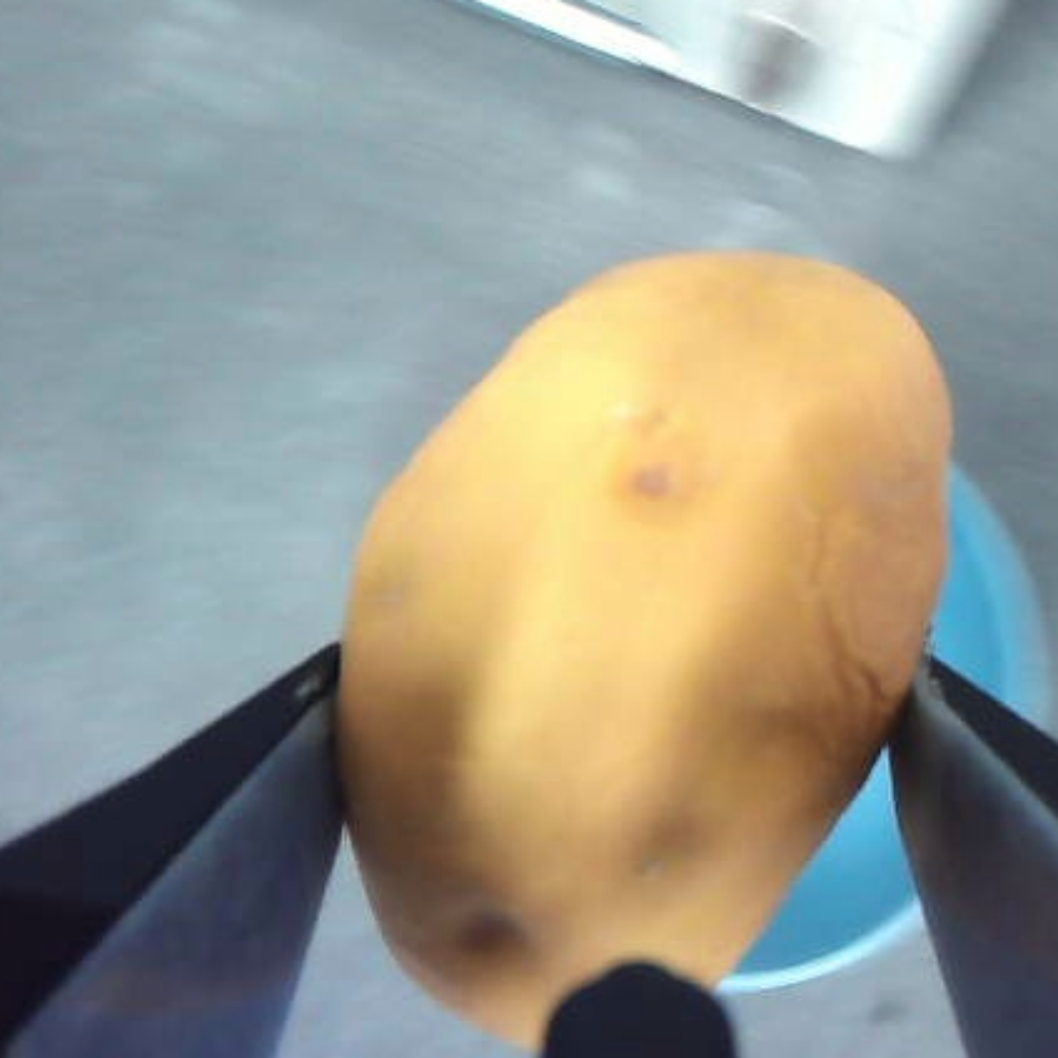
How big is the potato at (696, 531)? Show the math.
Physical size ~ 8.3 cm
Endpoints: (400, 962), (868, 282)
Size in pixels = sqrt((868 - 400)**2 + (962 - 282)**2) = 825 px
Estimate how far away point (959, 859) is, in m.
0.108
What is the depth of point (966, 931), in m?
0.108
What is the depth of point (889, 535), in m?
0.107
